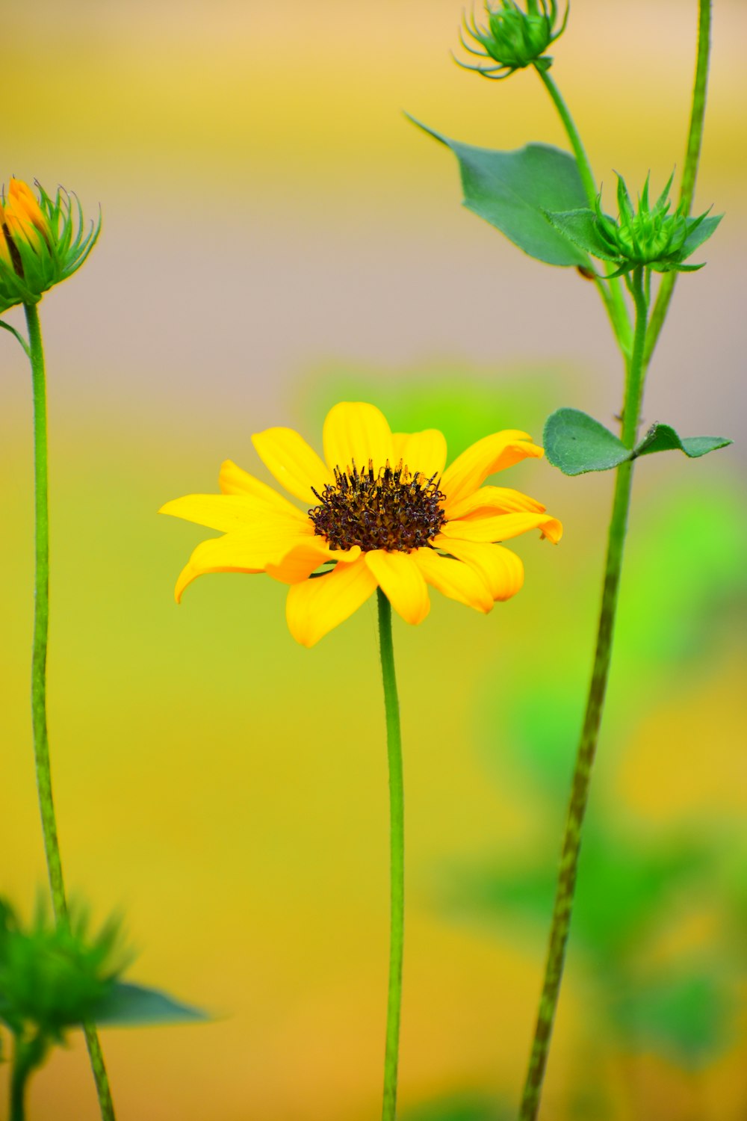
Looking at this picture, how long is the green stem @ (590, 190) (inches)? Tell me briefly.
=> I'd put the green stem @ (590, 190) at 2.0 inches.
From the image, estimate how long the yellow petal @ (237, 513) really is. Measure in inches. Tell me briefly.
=> Maybe 1.0 inches.
What's the length of the vector from the flower disc florets @ (379, 509) to the green stem @ (590, 190) (inches)? Tell me briefly.
=> I get 2.6 inches.
What distance separates the green stem @ (590, 190) from the camera (inches)? Tell me briefly.
=> It's 11.4 inches away.
